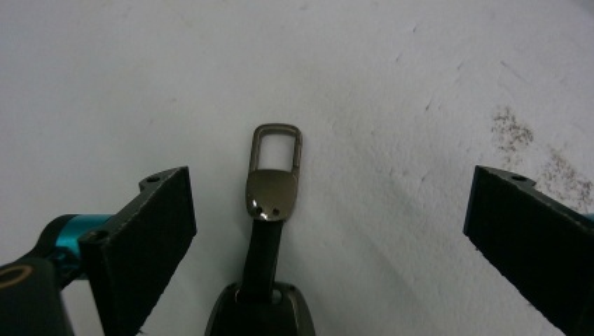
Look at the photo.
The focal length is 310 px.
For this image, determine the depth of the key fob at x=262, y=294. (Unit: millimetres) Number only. 99
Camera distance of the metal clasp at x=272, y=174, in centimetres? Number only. 12.3
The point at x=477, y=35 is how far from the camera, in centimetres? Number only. 14.6
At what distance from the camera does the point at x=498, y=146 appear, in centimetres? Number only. 13.0
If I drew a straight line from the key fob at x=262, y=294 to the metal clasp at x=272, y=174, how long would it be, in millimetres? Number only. 46
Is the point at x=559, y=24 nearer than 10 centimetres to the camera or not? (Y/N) N
